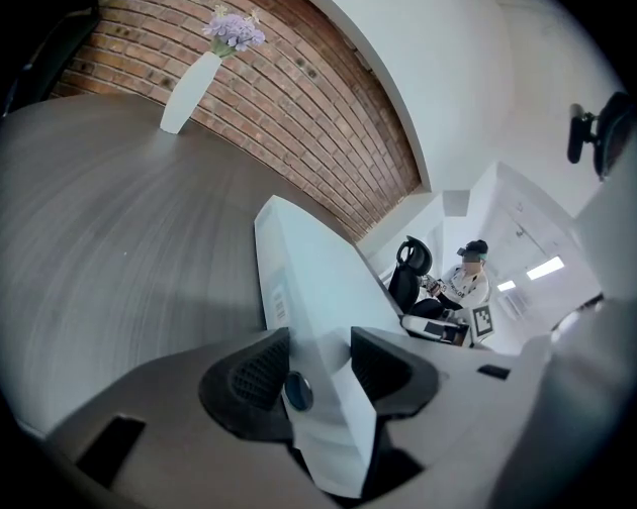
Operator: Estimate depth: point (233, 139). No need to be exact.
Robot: about 51 cm
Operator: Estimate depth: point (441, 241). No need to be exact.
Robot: about 176 cm
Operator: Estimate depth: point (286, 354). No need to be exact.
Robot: about 9 cm
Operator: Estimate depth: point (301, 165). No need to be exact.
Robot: about 71 cm
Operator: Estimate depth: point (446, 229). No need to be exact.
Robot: about 150 cm
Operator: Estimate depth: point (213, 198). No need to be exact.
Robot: about 22 cm
